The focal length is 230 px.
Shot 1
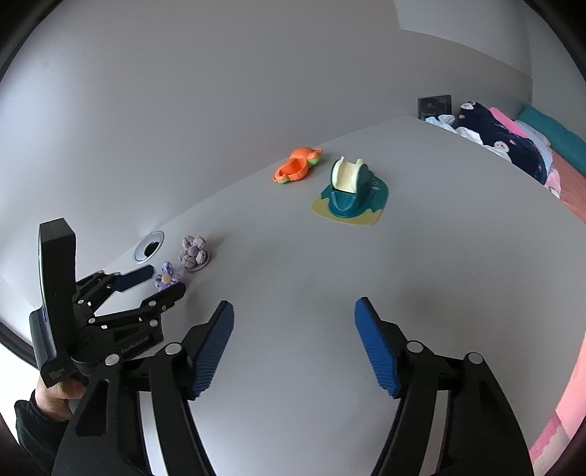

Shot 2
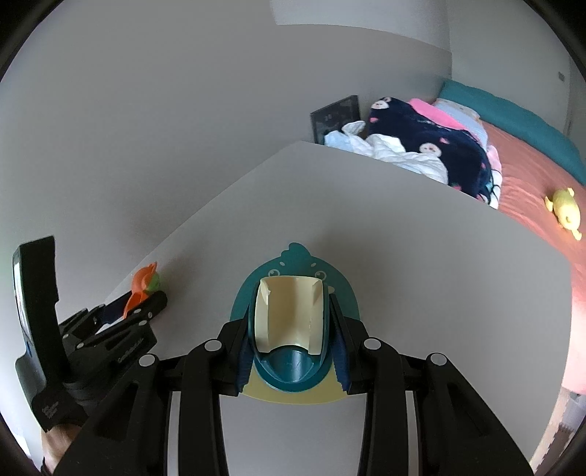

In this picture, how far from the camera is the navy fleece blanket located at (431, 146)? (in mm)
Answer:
354
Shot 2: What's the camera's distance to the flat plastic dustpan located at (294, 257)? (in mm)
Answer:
156
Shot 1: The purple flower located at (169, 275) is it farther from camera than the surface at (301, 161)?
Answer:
no
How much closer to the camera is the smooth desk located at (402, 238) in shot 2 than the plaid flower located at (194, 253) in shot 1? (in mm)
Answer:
41
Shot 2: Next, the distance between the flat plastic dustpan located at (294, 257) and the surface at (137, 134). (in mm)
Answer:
221
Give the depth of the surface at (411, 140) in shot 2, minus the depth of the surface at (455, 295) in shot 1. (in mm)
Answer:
233
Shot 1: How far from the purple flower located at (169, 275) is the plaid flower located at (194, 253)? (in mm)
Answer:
41
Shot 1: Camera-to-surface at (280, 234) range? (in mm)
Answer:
247
